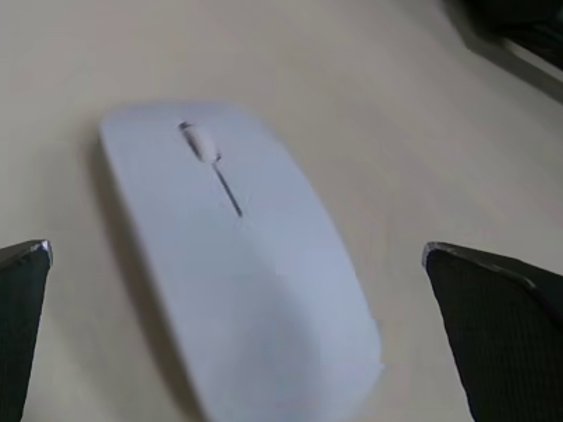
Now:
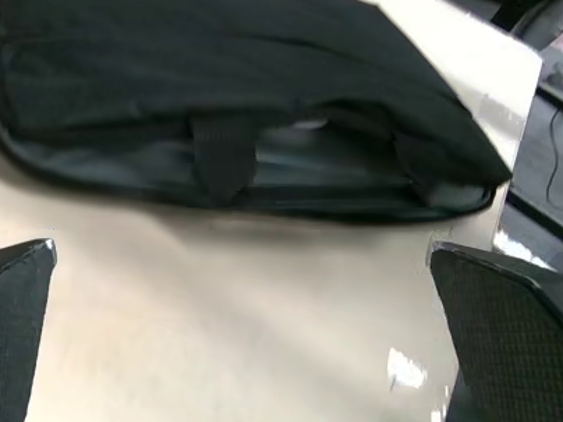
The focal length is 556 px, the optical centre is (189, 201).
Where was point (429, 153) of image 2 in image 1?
out of view
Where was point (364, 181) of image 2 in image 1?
out of view
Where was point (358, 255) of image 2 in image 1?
out of view
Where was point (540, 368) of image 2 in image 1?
on the gripper
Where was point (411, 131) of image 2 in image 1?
out of view
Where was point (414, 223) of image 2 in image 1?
out of view
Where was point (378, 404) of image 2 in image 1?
out of view
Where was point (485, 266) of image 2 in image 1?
on the gripper
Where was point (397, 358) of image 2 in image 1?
out of view
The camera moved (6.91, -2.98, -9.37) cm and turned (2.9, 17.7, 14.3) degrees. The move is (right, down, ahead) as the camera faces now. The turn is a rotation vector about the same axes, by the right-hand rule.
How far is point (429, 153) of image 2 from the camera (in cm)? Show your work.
In image 1: out of view, so can't triangulate
Depth by eye: about 36.9 cm
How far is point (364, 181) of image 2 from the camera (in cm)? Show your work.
In image 1: out of view, so can't triangulate
Depth by eye: about 35.9 cm
